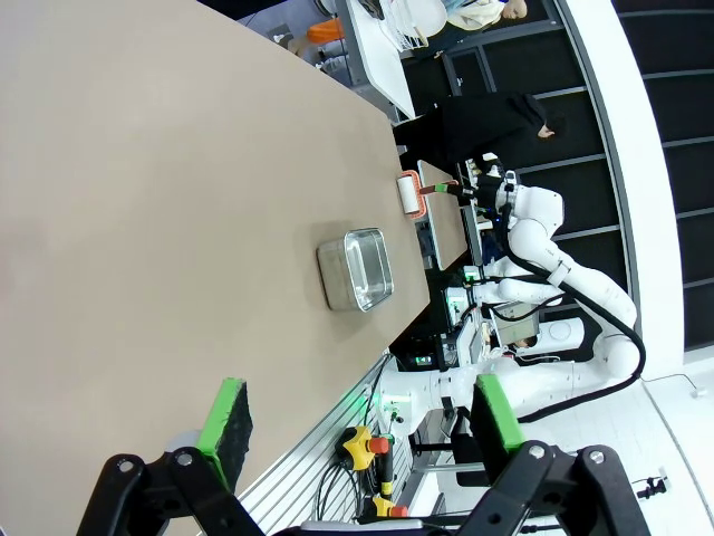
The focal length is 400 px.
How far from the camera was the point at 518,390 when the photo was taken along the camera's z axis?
36.71 inches

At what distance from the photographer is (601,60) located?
11.747ft

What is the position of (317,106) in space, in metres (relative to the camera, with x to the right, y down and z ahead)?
(-0.073, -0.318, 0.724)

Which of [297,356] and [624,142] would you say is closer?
[297,356]

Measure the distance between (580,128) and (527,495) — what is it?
16.433 feet

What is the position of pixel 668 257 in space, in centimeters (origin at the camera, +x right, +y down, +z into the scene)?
(364.4, -19.7, 372.8)

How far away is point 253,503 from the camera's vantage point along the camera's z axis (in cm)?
57.3

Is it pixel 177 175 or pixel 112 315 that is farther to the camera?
pixel 177 175

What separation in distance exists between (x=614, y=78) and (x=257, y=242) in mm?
4873

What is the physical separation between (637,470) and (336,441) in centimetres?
306.7

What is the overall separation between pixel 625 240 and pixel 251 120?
4.82 meters

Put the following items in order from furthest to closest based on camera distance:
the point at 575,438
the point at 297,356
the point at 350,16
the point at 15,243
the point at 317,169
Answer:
the point at 575,438, the point at 350,16, the point at 317,169, the point at 297,356, the point at 15,243

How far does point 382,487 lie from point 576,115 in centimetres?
462.4

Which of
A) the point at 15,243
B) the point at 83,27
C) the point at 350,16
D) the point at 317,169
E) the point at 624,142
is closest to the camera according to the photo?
the point at 15,243

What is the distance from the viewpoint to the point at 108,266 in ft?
0.95

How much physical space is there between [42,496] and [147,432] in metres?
0.11

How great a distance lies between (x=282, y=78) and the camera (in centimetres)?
61.4

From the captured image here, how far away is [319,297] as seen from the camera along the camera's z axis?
604 millimetres

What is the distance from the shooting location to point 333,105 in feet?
2.59

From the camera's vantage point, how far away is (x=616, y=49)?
3478mm

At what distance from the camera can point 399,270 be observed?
996 millimetres

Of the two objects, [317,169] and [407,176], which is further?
[407,176]

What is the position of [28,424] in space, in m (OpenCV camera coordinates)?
(-0.222, 0.102, 0.196)
